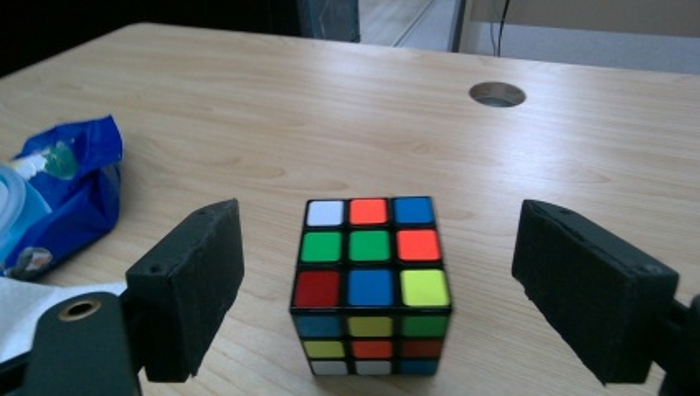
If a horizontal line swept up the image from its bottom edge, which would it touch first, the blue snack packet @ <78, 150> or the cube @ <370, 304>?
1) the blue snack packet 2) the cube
2)

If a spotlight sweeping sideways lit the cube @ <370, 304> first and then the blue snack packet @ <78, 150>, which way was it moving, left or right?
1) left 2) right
1)

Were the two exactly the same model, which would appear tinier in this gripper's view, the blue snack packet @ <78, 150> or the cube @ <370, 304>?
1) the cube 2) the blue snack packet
2)

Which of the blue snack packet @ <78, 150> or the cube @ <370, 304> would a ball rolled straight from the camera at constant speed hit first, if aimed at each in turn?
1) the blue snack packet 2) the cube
2)

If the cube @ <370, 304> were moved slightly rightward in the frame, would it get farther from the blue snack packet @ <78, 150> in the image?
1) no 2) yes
2)

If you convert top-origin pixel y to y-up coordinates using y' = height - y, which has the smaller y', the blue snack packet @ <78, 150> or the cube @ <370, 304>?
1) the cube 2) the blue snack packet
1)

